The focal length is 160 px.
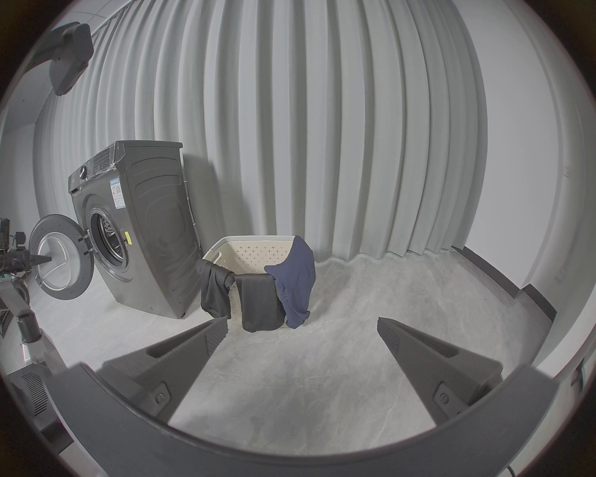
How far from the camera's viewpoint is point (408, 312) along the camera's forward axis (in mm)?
709

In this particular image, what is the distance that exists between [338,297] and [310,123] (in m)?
1.001

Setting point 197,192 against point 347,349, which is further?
point 197,192

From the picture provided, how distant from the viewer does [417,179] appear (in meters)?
0.905

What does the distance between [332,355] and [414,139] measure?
4.250ft

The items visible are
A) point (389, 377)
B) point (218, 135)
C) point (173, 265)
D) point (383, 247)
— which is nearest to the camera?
point (389, 377)

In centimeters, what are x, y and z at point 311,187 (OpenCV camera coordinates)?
(7.9, -31.5, 96.5)

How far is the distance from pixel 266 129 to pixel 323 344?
1.103 metres

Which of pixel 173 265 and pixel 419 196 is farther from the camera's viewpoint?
pixel 419 196

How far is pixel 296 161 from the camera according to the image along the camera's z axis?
856mm

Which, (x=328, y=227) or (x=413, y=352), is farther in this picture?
(x=328, y=227)

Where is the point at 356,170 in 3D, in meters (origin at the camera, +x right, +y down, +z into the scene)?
(0.345, -0.399, 0.883)

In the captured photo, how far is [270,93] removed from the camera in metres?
0.711

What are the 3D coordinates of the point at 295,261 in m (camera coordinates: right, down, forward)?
(-0.011, 0.075, 0.537)

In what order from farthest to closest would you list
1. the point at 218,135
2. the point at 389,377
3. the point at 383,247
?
the point at 383,247, the point at 218,135, the point at 389,377

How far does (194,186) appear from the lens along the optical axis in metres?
0.867

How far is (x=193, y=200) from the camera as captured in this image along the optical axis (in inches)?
35.11

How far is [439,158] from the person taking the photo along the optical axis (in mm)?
834

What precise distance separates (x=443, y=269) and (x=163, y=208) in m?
1.849

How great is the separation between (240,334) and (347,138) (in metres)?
1.173

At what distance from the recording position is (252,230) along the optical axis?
1079mm

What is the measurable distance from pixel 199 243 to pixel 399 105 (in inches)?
58.15

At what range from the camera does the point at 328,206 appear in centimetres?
98.5
